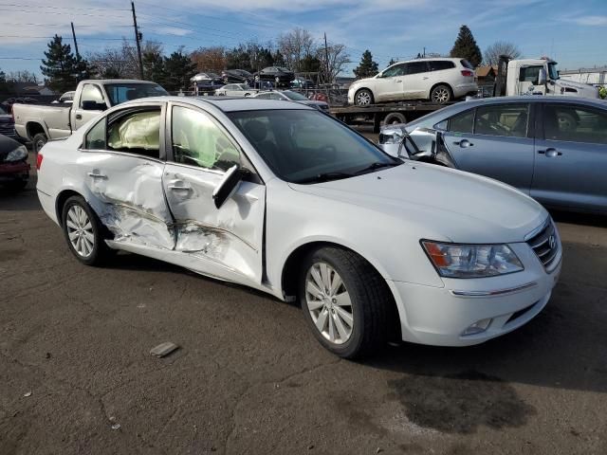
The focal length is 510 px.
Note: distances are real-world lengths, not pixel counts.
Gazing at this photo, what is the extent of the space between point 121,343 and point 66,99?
14.1m

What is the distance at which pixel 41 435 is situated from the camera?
2584mm

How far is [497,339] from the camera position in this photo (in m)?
3.38

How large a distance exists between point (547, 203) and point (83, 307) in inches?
201

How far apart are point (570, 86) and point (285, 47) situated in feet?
222

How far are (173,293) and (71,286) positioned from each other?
978 mm

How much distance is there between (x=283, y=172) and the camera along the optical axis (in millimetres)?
3488

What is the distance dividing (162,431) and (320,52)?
3052 inches

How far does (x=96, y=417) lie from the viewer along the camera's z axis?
270cm

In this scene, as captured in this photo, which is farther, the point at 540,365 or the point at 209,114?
the point at 209,114

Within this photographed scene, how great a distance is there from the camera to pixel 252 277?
355cm

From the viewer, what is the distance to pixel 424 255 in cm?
277

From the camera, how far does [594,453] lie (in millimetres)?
2342

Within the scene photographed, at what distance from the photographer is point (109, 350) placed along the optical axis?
3.40 meters

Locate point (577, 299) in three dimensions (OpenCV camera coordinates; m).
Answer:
(2.16, 0.56, 3.99)

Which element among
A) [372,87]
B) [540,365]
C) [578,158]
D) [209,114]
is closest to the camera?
[540,365]

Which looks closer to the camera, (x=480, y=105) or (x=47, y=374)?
(x=47, y=374)

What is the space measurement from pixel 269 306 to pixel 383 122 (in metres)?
14.0

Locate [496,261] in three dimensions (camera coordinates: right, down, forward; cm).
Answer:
(108, 19, 283)

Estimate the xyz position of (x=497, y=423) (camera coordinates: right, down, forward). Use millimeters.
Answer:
(987, 997, 2580)

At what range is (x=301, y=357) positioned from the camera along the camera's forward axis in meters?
3.25

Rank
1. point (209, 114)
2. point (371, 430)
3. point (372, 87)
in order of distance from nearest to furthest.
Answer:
point (371, 430) → point (209, 114) → point (372, 87)

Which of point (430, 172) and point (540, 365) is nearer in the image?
point (540, 365)
